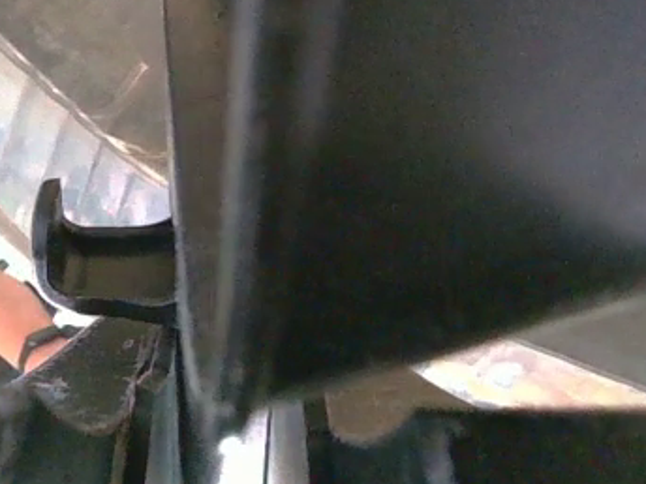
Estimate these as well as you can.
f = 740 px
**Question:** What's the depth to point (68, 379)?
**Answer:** Somewhere near 3.0 inches.

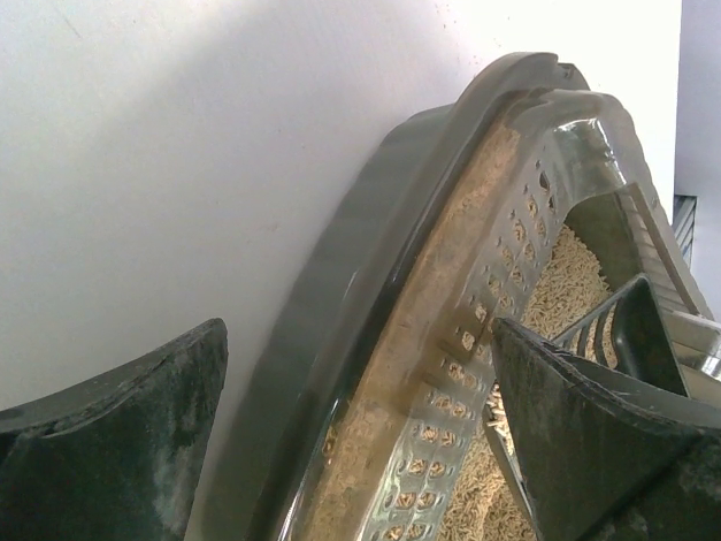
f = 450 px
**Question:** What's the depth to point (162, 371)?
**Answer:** Somewhere near 4.0 inches.

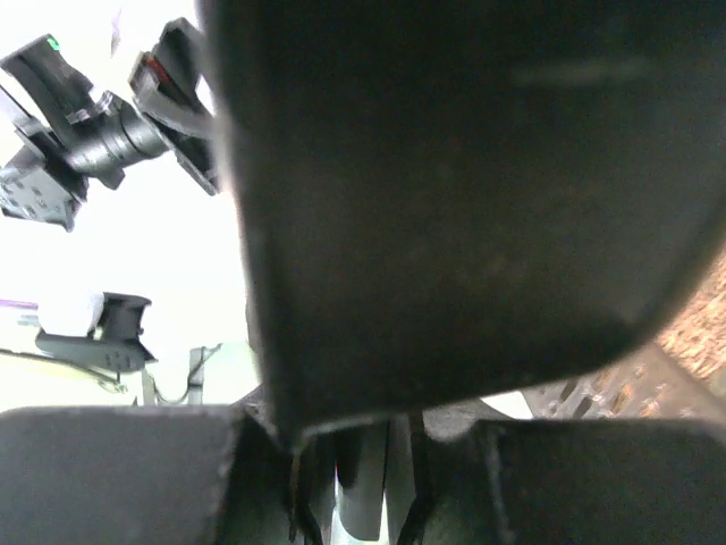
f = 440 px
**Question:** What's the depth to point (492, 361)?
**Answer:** Somewhere near 2.1 inches.

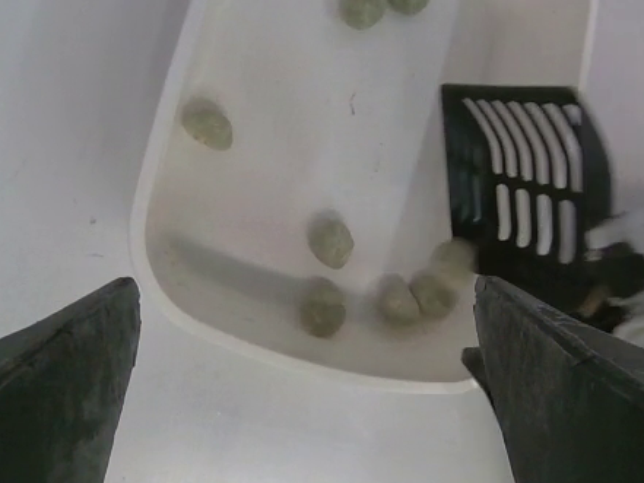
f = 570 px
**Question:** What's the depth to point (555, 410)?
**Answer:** Somewhere near 4.0 inches.

